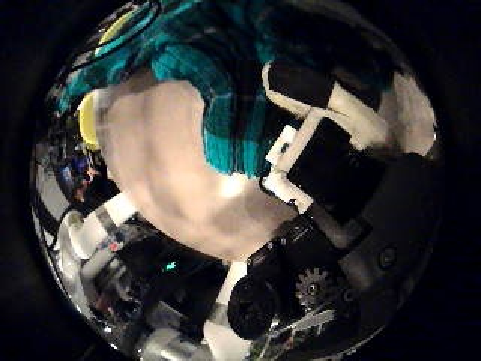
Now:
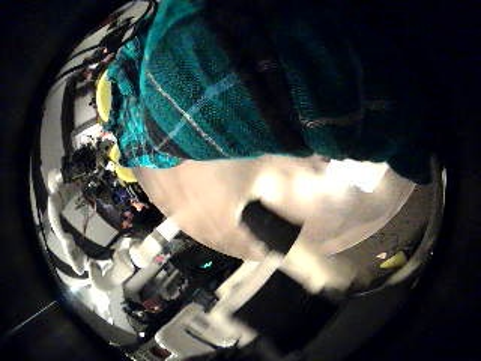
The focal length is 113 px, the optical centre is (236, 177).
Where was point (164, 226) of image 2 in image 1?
[114, 202]
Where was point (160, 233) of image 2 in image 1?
[107, 212]
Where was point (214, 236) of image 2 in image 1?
[205, 222]
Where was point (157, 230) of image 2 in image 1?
[104, 207]
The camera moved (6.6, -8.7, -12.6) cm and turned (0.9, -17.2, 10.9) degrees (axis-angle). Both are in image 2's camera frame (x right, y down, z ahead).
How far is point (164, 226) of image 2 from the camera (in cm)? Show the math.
In image 1: (114, 202)
Lens distortion: too large to triangulate
Depth by eye ~ 48.0 cm
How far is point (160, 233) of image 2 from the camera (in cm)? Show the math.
In image 1: (107, 212)
Lens distortion: too large to triangulate
Depth by eye ~ 44.4 cm
